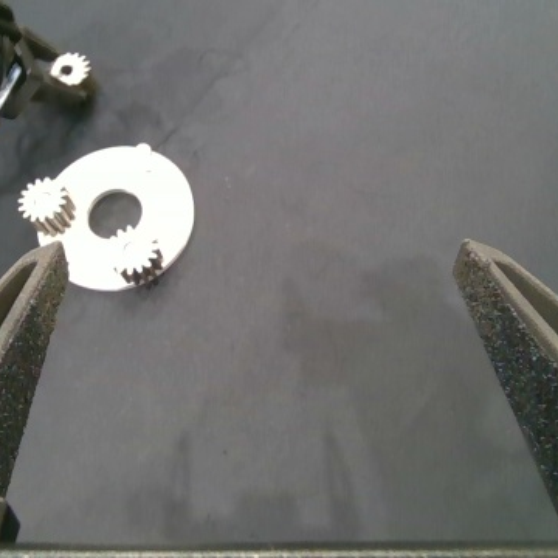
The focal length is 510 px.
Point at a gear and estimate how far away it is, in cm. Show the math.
Pixel: (47, 208)
Opposite edges: (26, 189), (69, 223)
Size in the image = sqrt((69 - 26)^2 + (223 - 189)^2) = 55 px
Real size: about 4.6 cm
Distance from the camera = focal length * real size / size in the image = 510 * 4.6 / 55 = 42.7 cm
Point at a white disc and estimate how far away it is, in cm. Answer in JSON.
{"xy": [126, 169], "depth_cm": 44.9}
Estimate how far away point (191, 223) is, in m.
0.43
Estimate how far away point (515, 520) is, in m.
0.33
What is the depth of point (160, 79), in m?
0.50
